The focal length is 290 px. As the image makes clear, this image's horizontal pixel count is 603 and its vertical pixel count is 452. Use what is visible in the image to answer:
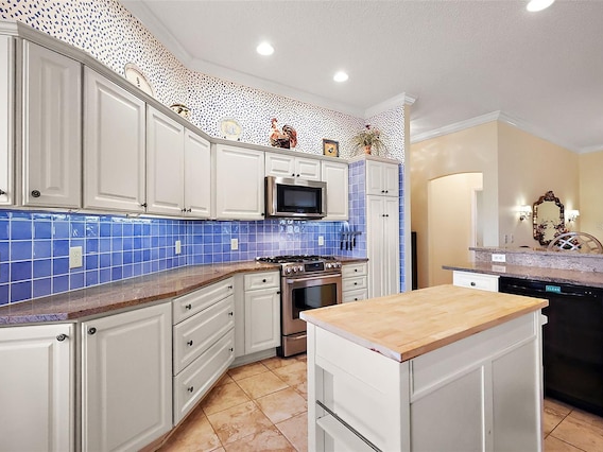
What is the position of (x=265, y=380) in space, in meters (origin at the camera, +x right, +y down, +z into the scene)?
(-0.31, 1.33, 2.45)

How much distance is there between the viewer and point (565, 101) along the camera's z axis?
408 centimetres

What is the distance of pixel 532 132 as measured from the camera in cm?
515

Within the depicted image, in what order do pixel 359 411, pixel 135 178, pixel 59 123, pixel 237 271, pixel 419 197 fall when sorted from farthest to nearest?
pixel 419 197 > pixel 237 271 > pixel 135 178 > pixel 59 123 > pixel 359 411

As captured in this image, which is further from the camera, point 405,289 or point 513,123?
point 513,123

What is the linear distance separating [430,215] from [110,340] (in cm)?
505

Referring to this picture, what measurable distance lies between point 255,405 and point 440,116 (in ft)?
14.9

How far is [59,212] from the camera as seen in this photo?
1.63m

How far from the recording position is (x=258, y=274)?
2.75m

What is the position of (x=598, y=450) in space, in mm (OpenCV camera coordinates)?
(1712, 1298, 1688)

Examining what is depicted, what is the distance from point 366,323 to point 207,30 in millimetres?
2772

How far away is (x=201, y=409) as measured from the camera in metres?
2.05

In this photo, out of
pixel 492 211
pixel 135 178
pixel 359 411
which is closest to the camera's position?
pixel 359 411

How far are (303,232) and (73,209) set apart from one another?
2572mm

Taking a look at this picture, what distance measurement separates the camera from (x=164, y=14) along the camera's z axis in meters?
2.33

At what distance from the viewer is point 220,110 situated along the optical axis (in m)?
3.18

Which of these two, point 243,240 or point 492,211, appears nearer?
point 243,240

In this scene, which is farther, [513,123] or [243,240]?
[513,123]

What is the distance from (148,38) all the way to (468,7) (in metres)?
2.64

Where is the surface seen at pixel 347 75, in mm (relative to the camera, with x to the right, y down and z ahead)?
(527, -1729, 3295)

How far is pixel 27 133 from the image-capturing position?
1.26 metres

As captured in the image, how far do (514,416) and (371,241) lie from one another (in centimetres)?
233

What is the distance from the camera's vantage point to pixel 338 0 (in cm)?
220
